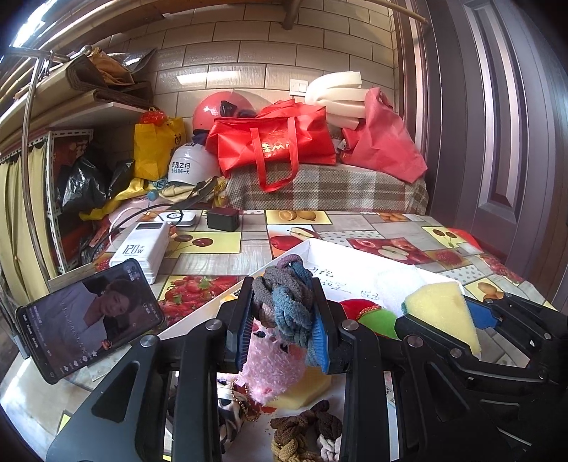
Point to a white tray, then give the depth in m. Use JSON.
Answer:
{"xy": [359, 256], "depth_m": 0.294}

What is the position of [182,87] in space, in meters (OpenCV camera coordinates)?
(-0.470, -0.690, 0.795)

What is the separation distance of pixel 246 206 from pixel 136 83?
2.562 ft

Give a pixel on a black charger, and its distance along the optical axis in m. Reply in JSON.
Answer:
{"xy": [223, 219], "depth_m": 0.449}

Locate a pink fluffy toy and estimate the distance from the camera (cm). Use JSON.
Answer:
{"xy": [273, 366], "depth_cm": 10.8}

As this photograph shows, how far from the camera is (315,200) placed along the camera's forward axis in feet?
2.318

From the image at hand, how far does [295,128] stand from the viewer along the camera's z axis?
1.976 ft

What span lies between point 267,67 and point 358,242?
0.901m

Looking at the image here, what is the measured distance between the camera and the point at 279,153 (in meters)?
0.617

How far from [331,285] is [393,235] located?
0.937 feet

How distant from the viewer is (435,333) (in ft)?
0.287

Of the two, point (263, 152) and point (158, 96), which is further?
point (158, 96)

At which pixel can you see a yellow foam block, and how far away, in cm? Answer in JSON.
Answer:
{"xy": [305, 391], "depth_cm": 12.2}

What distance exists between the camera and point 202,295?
0.839ft

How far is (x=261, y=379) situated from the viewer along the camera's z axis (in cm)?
10.6

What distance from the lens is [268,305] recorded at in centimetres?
9.4

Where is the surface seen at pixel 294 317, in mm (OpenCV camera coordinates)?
(5, 32, 80)

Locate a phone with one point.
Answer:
(88, 320)

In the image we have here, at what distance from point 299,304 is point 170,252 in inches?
12.98

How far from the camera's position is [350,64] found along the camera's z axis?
2.691 feet

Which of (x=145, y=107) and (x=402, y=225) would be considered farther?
(x=145, y=107)

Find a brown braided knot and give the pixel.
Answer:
[301,431]

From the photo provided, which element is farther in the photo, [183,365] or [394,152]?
[394,152]
